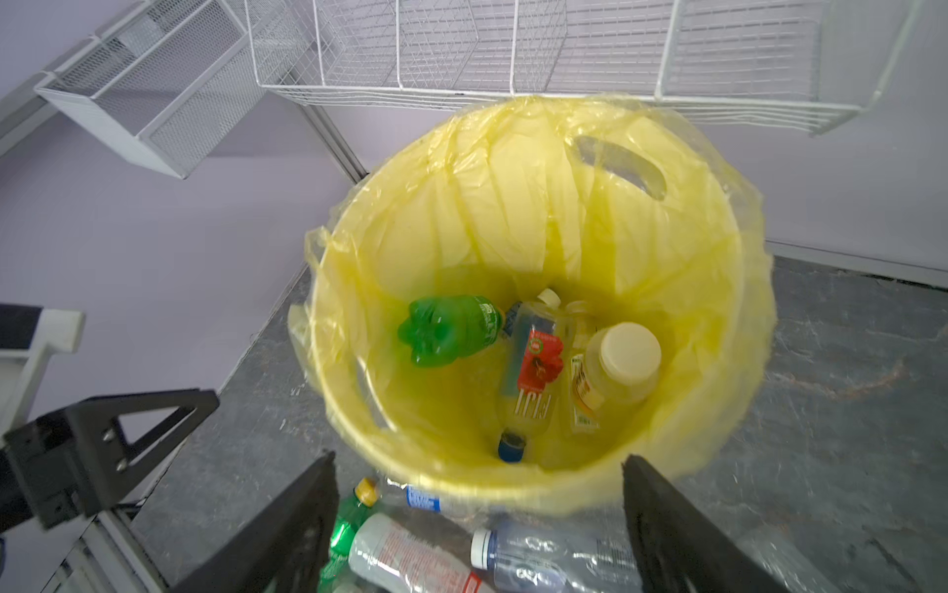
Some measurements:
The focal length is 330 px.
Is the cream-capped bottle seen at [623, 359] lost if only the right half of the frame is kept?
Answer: no
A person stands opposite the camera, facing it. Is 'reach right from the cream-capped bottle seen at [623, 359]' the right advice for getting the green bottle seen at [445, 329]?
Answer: yes
